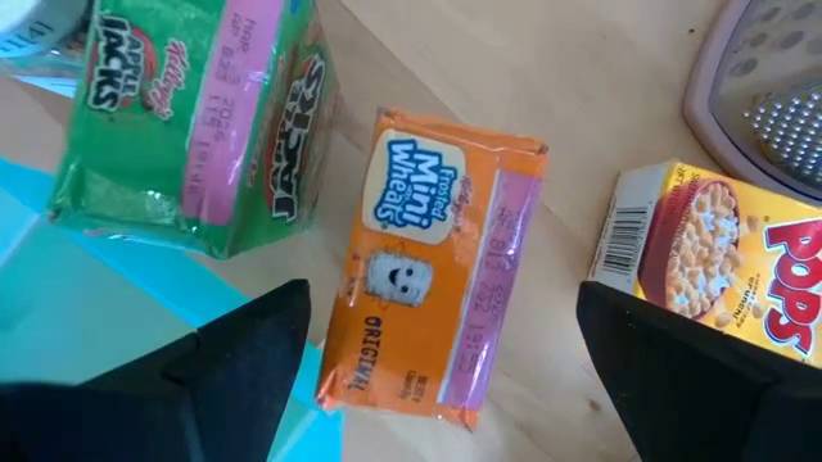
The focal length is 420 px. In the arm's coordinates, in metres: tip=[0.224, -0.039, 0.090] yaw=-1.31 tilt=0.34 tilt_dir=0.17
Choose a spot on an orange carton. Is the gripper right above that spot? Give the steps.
Orange carton: at (424, 302)
Going straight down, the gripper lands at: (449, 299)
Offset right in the picture ≈ -0.008 m
Offset up in the picture ≈ 0.002 m
Picture right, in the arm's axes = (cos(yaw), sin(yaw)) = (cos(-1.31), sin(-1.31)) = (0.258, -0.966)
Picture up, in the arm's axes = (-sin(yaw), cos(yaw)) = (0.966, 0.258)
Move = offset right × picture right + offset up × picture up = -0.008 × (0.258, -0.966) + 0.002 × (0.966, 0.258) = (0.000, 0.008) m
Goal = tip + move = (0.224, -0.039) + (0.000, 0.008) = (0.224, -0.031) m
Length of the move = √(0.000² + 0.008²) = 0.008 m
Lined up (within 0.02 m)? 0.008 < 0.02, so yes
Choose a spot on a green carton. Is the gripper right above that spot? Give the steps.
Green carton: at (194, 122)
Going straight down, the gripper lands at: (449, 299)
Offset right in the picture ≈ -0.057 m
Offset up in the picture ≈ 0.040 m
Picture right, in the arm's axes = (cos(yaw), sin(yaw)) = (cos(-1.31), sin(-1.31)) = (0.258, -0.966)
Picture up, in the arm's axes = (-sin(yaw), cos(yaw)) = (0.966, 0.258)
Move = offset right × picture right + offset up × picture up = -0.057 × (0.258, -0.966) + 0.040 × (0.966, 0.258) = (0.024, 0.065) m
Goal = tip + move = (0.224, -0.039) + (0.024, 0.065) = (0.248, 0.026) m
Length of the move = √(0.024² + 0.065²) = 0.069 m
Lined up (within 0.02 m)? 0.069 ≥ 0.02, so no
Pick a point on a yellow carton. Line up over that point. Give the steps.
Yellow carton: at (719, 262)
Going straight down, the gripper lands at: (449, 299)
Offset right in the picture ≈ 0.125 m
Offset up in the picture ≈ 0.003 m
Picture right, in the arm's axes = (cos(yaw), sin(yaw)) = (cos(-1.31), sin(-1.31)) = (0.258, -0.966)
Picture up, in the arm's axes = (-sin(yaw), cos(yaw)) = (0.966, 0.258)
Move = offset right × picture right + offset up × picture up = 0.125 × (0.258, -0.966) + 0.003 × (0.966, 0.258) = (0.035, -0.120) m
Goal = tip + move = (0.224, -0.039) + (0.035, -0.120) = (0.259, -0.159) m
Length of the move = √(0.035² + (-0.120)²) = 0.125 m
Lined up before moving (within 0.02 m)? 0.125 ≥ 0.02, so no
